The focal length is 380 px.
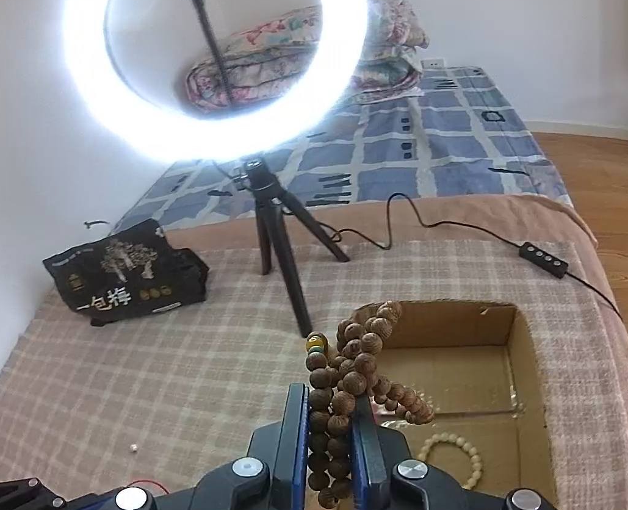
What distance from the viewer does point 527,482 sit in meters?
0.219

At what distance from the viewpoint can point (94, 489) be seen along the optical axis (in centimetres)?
31.3

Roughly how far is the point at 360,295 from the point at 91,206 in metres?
0.714

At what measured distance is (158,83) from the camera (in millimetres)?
1023

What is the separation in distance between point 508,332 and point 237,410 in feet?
0.945

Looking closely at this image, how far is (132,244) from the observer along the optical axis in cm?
45.6

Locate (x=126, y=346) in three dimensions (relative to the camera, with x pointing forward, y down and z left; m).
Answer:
(0.481, 0.126, 0.271)

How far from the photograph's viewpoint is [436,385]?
1.065 ft

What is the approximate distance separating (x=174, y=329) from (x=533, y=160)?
2.332 feet

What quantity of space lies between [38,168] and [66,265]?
0.350m

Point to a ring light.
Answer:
[215, 38]

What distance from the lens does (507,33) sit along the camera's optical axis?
3.864 feet

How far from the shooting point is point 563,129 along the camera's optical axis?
4.414ft

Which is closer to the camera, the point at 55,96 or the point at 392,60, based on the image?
the point at 55,96

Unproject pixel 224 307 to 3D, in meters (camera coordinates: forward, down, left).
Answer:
(0.495, 0.069, 0.122)

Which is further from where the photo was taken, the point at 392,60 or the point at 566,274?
the point at 392,60

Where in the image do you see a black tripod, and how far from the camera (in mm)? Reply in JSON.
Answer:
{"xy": [279, 246], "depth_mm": 410}

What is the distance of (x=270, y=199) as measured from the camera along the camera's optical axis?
0.395 meters

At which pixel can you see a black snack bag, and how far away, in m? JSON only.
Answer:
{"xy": [130, 273], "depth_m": 0.484}

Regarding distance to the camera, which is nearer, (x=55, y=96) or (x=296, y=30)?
(x=55, y=96)
